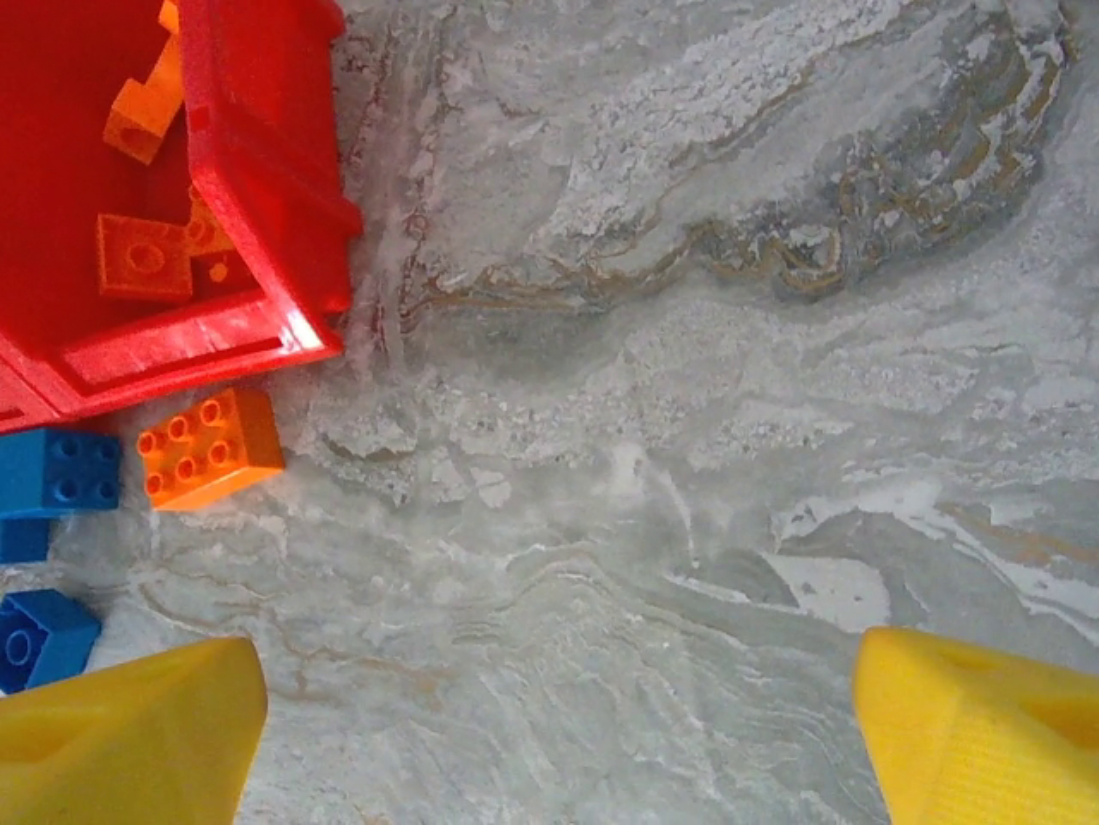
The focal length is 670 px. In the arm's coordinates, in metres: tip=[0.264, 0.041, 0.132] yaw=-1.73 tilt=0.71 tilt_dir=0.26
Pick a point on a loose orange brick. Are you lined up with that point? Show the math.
Loose orange brick: at (210, 447)
Spot straight below the gripper: (687, 599)
Gap right in the image ≈ -0.163 m
Gap up in the image ≈ 0.054 m
Image right, in the arm's axes = (cos(yaw), sin(yaw)) = (cos(-1.73), sin(-1.73)) = (-0.159, -0.987)
Image up, in the arm's axes = (-sin(yaw), cos(yaw)) = (0.987, -0.159)
Move = gap right × image right + gap up × image up = -0.163 × (-0.159, -0.987) + 0.054 × (0.987, -0.159) = (0.079, 0.152) m
Target = tip + move = (0.264, 0.041) + (0.079, 0.152) = (0.343, 0.193) m
Length of the move = √(0.079² + 0.152²) = 0.171 m
Lined up (within 0.02 m)? 0.171 ≥ 0.02, so no
